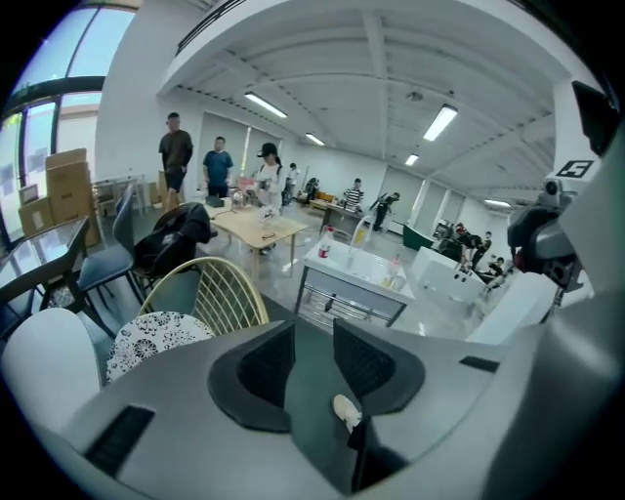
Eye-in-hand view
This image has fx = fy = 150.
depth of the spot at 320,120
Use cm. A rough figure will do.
approximately 330 cm
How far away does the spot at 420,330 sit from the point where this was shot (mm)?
approximately 1523 mm
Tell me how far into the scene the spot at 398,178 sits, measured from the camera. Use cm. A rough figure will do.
approximately 482 cm
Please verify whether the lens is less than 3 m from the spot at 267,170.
yes
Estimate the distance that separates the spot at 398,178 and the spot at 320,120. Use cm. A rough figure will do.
approximately 349 cm
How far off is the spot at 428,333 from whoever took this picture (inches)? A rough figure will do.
approximately 59 in
